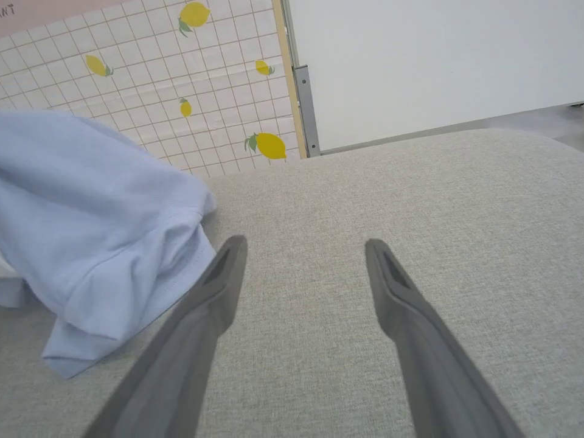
Question: When you look at this picture and think about how far things are from the camera, which would you say is nearer, point (84, 350) or point (196, 199)? Reply in plain English.
Answer: Point (84, 350) is in front.

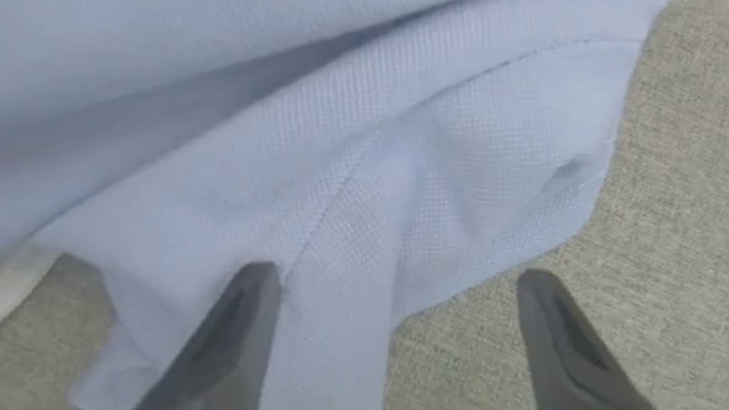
Question: When you look at this picture and think about how far things are from the camera, which would you say is nearer, point (577, 54) or point (635, 308)? Reply in plain English.
Answer: Point (577, 54) is in front.

